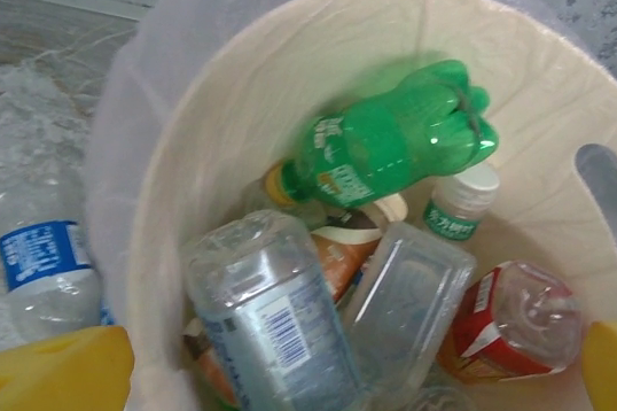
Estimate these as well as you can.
(1) which is farther from the gripper fingertips, the blue label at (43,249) or the barcode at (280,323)?
Solution: blue label
(2) Which lateral side of the green bottle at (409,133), as seen in the photo, are the fingertips on?
Solution: left
(3) left or right: which way does the bin at (601,203) go to reach the blue label?
Solution: left
(4) Answer up or down. In the frame, which way is the barcode from the bin at (601,203)?
Solution: down
(5) Up or down in the image: which way must the barcode move to reach the green bottle?
Solution: up
(6) Is a 7 centimetres forward movement of the gripper going to undershoot the green bottle with the fingertips? Reply YES or NO.
Solution: YES
